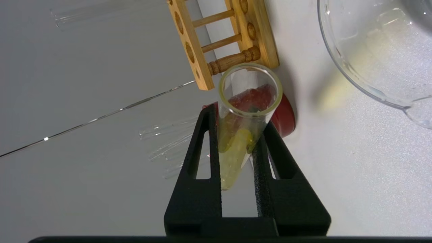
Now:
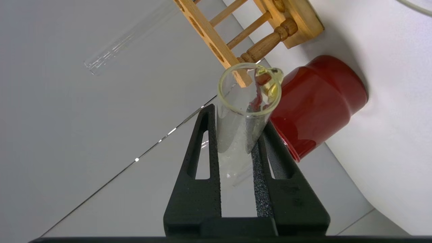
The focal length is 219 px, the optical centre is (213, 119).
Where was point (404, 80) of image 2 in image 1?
[321, 120]
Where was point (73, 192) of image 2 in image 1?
out of view
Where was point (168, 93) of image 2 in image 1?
[121, 75]
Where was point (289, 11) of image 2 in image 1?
[258, 41]
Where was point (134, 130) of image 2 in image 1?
[70, 101]
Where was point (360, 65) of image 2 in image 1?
[296, 101]
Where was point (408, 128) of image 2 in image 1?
[315, 157]
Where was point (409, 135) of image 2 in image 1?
[313, 163]
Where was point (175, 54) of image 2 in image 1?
[140, 39]
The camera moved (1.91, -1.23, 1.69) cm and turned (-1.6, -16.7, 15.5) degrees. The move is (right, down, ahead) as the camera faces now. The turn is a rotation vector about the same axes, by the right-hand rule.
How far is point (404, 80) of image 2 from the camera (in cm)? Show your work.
In image 1: (321, 120)
Lens distortion: small
Without the rotation = (321, 120) rotated by (1.6, 16.7, -15.5) degrees = (411, 68)
Parallax in y = 68 - 80 = -12 px
Pixels from centre = 68 - 119 = -51 px
Depth = (focal length · move down - pixels from centre · move ahead) / parallax = (219 · (-1.23) - (-51) · 1.69) / (-12) = (-269.37 - (-86.19)) / (-12) = -183.18 / (-12) = 15.3 cm
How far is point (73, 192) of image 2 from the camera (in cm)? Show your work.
In image 1: out of view, so can't triangulate
Depth ≈ 44.6 cm
